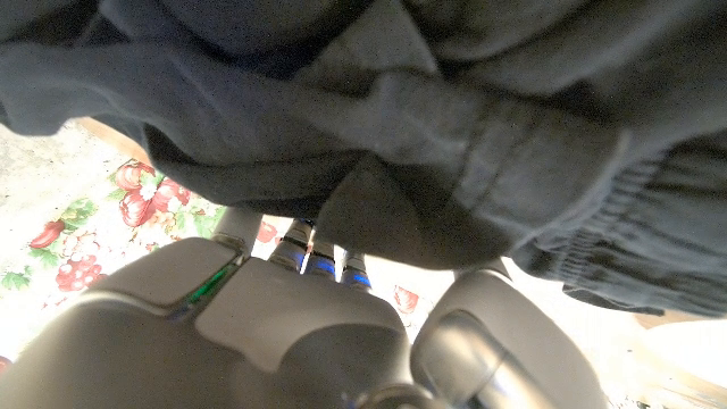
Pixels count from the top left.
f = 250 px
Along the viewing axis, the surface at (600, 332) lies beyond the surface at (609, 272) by 19 cm.
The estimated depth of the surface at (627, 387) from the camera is 50 cm.
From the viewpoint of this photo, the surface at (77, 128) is 42 cm away.
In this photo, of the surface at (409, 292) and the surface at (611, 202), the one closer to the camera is the surface at (611, 202).
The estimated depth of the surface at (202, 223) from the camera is 50 cm.
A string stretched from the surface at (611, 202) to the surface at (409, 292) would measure 51 cm.
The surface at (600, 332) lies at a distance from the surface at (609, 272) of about 28 cm.
